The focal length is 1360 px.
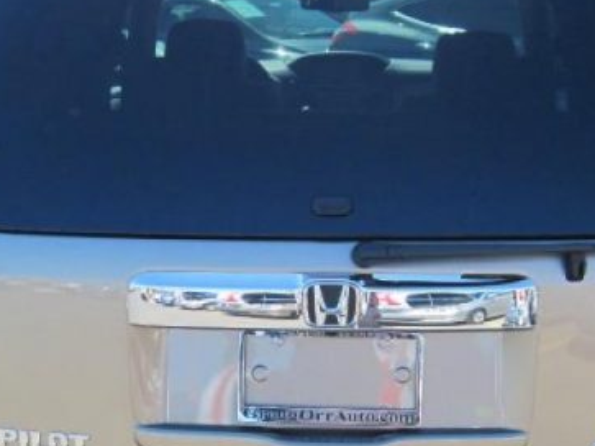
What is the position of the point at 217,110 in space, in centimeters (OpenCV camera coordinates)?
(-17, -24, 292)

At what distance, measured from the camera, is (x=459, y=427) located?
9.09 ft

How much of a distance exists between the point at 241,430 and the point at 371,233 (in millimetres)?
484

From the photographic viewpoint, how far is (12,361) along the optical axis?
2.83 meters

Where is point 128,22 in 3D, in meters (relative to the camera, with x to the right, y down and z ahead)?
(-0.37, -0.44, 3.00)

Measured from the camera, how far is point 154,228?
2.76 m

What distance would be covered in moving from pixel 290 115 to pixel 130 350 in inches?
23.7

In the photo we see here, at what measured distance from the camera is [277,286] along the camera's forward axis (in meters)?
2.69

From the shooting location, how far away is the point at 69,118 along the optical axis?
290 cm

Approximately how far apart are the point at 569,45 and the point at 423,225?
56 cm

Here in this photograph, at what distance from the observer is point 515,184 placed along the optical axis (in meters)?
2.79

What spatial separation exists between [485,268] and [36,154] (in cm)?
97

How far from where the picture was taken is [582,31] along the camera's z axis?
2957mm

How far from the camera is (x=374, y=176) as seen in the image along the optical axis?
2.79 metres

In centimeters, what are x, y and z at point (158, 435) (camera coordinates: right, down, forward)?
(-29, 44, 279)

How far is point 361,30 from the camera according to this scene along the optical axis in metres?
3.57

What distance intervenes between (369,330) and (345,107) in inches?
22.4

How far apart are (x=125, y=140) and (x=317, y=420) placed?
712 mm
